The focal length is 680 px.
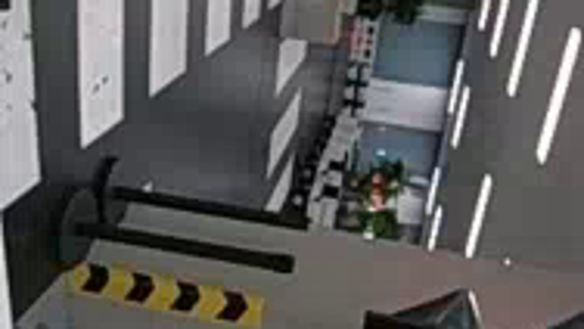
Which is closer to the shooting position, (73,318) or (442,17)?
(73,318)

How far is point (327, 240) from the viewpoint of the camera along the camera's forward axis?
3.209 m

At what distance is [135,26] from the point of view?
9.657 ft

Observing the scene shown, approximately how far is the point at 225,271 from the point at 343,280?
50.7 centimetres

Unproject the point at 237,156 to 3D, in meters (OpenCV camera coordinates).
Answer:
(-0.461, -0.060, 5.637)

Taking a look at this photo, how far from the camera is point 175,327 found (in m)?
2.688

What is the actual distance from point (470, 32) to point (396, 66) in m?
1.747

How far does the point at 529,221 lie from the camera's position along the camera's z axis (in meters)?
6.437

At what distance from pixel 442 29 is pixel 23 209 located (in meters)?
13.108

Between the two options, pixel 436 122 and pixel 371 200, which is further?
pixel 436 122

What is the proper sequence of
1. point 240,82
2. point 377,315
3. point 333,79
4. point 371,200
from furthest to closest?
point 333,79 → point 371,200 → point 240,82 → point 377,315

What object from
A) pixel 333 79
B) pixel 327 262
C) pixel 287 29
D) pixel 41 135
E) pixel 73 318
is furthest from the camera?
pixel 333 79

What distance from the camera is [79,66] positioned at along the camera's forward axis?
2470 millimetres

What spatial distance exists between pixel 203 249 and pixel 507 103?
6.885 m

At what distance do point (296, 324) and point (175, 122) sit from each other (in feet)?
5.143

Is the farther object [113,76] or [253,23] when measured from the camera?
[253,23]

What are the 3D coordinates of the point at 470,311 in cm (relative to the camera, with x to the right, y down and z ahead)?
(50.9, 42.5, 193.2)

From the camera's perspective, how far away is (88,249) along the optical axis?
2711mm

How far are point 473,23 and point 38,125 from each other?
40.927 ft

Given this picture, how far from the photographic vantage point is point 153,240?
2505mm

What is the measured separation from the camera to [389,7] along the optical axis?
560.07 inches

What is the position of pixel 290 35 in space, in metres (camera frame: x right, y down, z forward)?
(-0.026, -1.252, 6.686)

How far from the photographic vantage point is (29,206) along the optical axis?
2.255 metres
